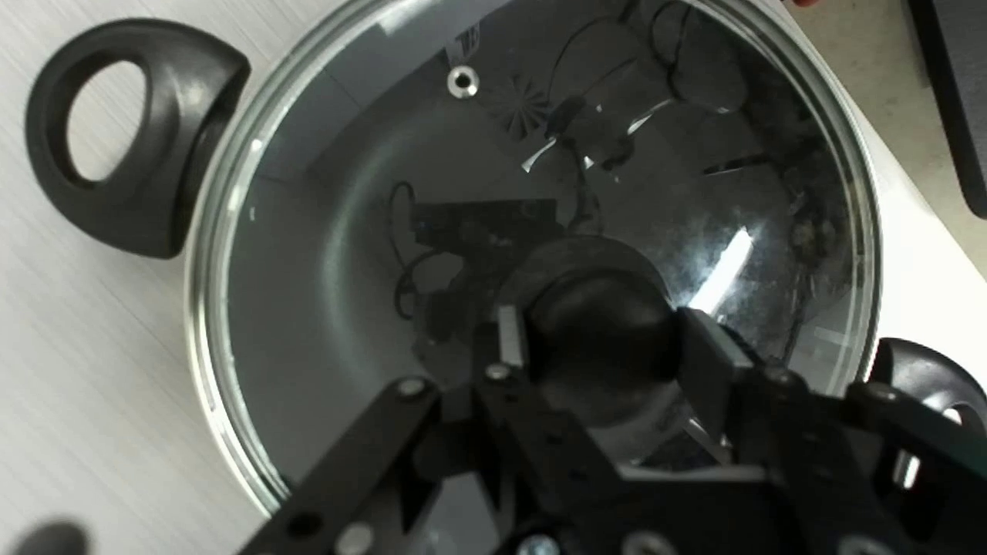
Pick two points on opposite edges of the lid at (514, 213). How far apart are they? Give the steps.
Real span ≈ 24.2 cm
Edges: (192, 280), (858, 143)
Span in the image = √((858 − 192)² + (280 − 143)²) = 680 px
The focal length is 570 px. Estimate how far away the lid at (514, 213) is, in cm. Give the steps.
Depth = focal length × real span / span in the image = 570 × 24.2 / 680 = 20.3 cm
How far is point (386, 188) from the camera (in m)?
0.21
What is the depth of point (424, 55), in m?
0.20
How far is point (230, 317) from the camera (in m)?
0.20
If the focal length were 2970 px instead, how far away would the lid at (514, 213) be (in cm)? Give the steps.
Depth = focal length × real span / span in the image = 2970 × 24.2 / 680 = 105.7 cm
